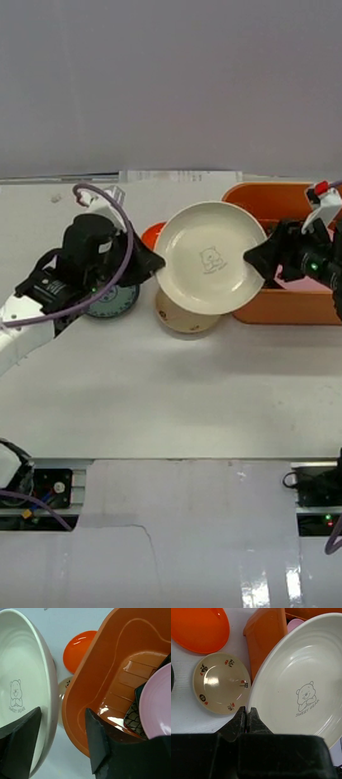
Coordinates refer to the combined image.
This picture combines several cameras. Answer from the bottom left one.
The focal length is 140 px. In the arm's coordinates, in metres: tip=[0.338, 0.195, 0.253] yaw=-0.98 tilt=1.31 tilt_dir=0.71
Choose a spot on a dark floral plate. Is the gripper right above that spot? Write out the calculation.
Dark floral plate: pixel (134, 714)
Where the gripper would land: (63, 711)
Error right in the image ≈ 0.074 m
Error up in the image ≈ 0.031 m, after correcting for the viewing angle (in raw pixels, the point is below the landing spot)
Image right, in the arm's axes = (cos(yaw), sin(yaw)) = (cos(-0.98), sin(-0.98)) = (0.557, -0.830)
Image up, in the arm's axes = (-sin(yaw), cos(yaw)) = (0.830, 0.557)
Move = error right * image right + error up * image up = 0.074 * (0.557, -0.830) + 0.031 * (0.830, 0.557) = (0.067, -0.044) m
Target = tip + move = (0.338, 0.195) + (0.067, -0.044) = (0.405, 0.151) m
Length of the move = sqrt(0.067^2 + (-0.044)^2) = 0.080 m
Lined up (within 0.02 m)? 0.080 >= 0.02, so no
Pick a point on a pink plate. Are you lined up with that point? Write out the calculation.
Pink plate: pixel (165, 697)
Where the gripper would land: (63, 711)
Error right in the image ≈ 0.126 m
Error up in the image ≈ 0.050 m
Image right, in the arm's axes = (cos(yaw), sin(yaw)) = (cos(-0.98), sin(-0.98)) = (0.557, -0.830)
Image up, in the arm's axes = (-sin(yaw), cos(yaw)) = (0.830, 0.557)
Move = error right * image right + error up * image up = 0.126 * (0.557, -0.830) + 0.050 * (0.830, 0.557) = (0.112, -0.077) m
Target = tip + move = (0.338, 0.195) + (0.112, -0.077) = (0.450, 0.118) m
Length of the move = sqrt(0.112^2 + (-0.077)^2) = 0.136 m
Lined up (within 0.02 m)? 0.136 >= 0.02, so no
